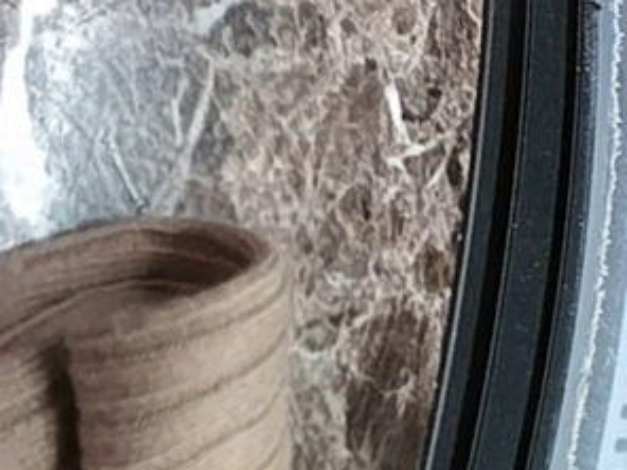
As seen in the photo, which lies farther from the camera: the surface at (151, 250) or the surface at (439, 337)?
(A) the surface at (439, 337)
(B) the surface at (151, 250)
(A)
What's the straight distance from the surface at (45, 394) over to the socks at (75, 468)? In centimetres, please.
0.9 centimetres
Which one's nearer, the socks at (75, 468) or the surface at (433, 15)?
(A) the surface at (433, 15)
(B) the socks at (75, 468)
(B)
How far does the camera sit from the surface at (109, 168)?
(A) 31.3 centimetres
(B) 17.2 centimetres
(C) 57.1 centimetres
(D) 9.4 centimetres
(D)
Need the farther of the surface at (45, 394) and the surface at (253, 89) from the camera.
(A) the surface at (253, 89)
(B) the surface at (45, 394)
(A)
